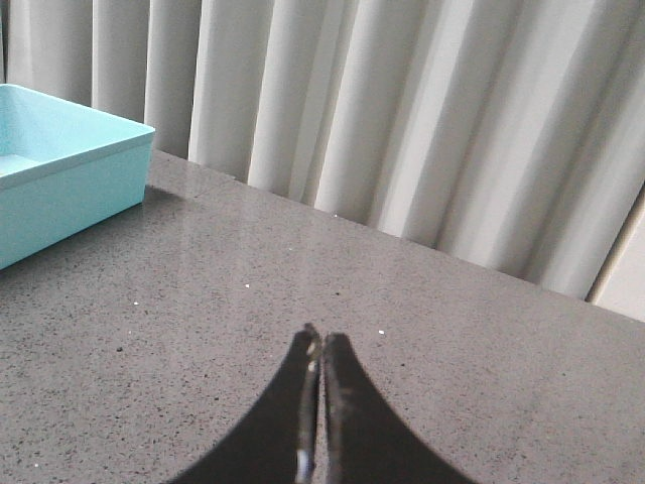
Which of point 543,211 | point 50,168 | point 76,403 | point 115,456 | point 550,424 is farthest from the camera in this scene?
point 543,211

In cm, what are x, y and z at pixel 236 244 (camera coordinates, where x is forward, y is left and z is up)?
(62.6, 11.5, -1.7)

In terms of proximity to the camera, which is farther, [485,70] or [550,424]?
[485,70]

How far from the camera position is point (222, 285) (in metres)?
0.539

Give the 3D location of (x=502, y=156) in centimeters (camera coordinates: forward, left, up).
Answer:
(68.2, -24.2, 10.3)

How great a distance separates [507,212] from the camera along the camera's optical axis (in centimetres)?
68.5

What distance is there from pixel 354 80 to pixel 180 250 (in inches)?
12.95

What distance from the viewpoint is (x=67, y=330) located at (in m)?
0.433

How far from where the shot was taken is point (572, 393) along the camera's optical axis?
493mm

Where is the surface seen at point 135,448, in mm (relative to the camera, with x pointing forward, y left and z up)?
(345, 132, -150)

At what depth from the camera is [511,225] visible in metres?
0.690

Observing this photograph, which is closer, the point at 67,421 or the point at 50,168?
the point at 67,421

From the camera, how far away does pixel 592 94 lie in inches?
24.53

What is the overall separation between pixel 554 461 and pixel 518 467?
0.037 metres

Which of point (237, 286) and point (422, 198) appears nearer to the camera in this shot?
point (237, 286)

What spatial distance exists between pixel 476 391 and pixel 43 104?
2.132 feet

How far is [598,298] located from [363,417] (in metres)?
0.711

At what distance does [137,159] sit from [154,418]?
0.365 meters

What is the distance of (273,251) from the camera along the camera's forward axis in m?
0.629

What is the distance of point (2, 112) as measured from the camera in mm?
691

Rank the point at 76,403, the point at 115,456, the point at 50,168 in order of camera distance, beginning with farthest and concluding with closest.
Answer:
the point at 50,168, the point at 76,403, the point at 115,456

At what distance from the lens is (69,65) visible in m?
0.894
